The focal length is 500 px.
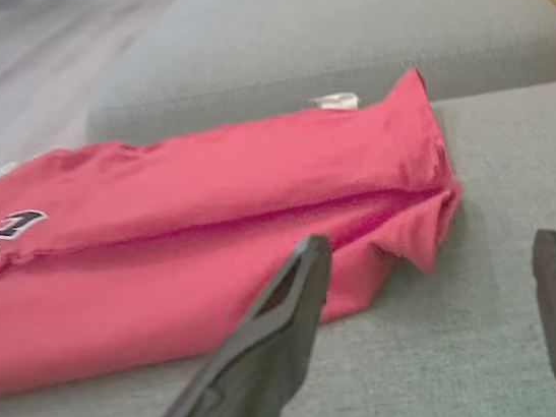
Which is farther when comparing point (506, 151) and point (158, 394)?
point (506, 151)

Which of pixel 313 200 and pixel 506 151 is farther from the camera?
pixel 506 151

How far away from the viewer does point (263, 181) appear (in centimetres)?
23.2

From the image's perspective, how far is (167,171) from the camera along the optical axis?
0.314 metres

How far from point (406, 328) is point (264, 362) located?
0.110 m

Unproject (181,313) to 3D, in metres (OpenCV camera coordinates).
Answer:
(-0.032, 0.037, 0.192)

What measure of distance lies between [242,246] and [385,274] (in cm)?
6.2

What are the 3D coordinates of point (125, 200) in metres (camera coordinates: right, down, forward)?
(-0.074, -0.004, 0.287)

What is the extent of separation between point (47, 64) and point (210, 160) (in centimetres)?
186.2

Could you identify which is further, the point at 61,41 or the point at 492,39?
the point at 61,41

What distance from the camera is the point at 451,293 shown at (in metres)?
0.181

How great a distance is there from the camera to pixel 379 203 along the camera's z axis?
20.5cm

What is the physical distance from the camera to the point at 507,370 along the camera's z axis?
15.0cm

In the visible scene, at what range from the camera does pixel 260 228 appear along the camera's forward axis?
226 millimetres

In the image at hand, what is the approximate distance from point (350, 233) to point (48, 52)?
2.142 m

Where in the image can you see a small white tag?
[333,100]

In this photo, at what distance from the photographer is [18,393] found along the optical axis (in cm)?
20.6

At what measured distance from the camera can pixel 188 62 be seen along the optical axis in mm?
571
